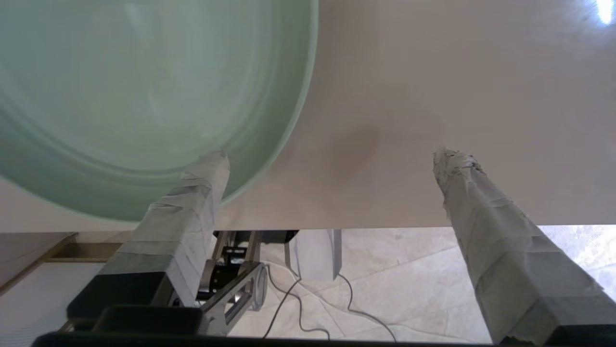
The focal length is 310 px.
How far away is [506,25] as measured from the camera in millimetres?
135

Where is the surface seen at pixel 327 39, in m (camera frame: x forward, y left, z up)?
(0.144, -0.008, 0.063)

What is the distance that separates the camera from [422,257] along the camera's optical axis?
1300mm

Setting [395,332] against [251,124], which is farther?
[395,332]

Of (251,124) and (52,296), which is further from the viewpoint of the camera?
(52,296)

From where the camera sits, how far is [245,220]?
0.639ft

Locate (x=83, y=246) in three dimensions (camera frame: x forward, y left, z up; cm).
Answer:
(157.5, 115.9, -36.4)

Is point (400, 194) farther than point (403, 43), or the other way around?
point (400, 194)

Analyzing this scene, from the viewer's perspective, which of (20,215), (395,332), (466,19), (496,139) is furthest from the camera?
(395,332)

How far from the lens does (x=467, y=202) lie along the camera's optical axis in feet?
0.33

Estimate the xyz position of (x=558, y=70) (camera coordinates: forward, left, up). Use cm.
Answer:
(14.1, -11.4, 4.8)

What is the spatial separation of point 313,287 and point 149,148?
4.543 ft

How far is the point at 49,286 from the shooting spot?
1.33 m

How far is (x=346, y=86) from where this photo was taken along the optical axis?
6.02 inches

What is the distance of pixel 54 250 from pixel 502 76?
6.413 feet

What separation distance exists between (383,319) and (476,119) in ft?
5.10

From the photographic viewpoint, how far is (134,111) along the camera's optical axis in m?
0.18

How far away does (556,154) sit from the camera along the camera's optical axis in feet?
0.52

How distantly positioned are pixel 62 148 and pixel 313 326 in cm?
160.6

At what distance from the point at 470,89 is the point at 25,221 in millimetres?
296

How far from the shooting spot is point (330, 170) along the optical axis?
0.17 m

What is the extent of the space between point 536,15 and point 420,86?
0.177ft

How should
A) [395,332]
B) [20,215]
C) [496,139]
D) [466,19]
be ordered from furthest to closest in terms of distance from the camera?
[395,332] → [20,215] → [496,139] → [466,19]
